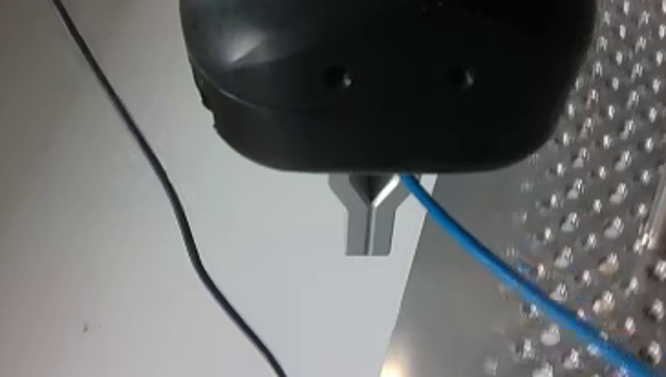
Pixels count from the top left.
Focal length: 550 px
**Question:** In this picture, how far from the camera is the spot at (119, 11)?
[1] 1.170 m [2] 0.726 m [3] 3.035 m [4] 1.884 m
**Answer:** [4]

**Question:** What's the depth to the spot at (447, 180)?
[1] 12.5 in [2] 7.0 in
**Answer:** [1]

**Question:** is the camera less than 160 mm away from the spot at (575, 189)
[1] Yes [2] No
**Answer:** [2]

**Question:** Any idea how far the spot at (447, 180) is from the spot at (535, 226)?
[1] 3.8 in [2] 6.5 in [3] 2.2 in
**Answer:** [3]

